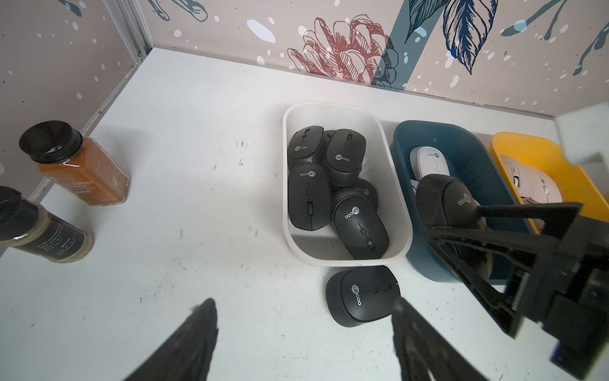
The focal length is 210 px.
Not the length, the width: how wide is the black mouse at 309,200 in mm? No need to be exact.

55 mm

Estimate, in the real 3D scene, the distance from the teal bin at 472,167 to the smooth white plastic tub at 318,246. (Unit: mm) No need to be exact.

305 mm

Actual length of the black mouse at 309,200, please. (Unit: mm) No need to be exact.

86 mm

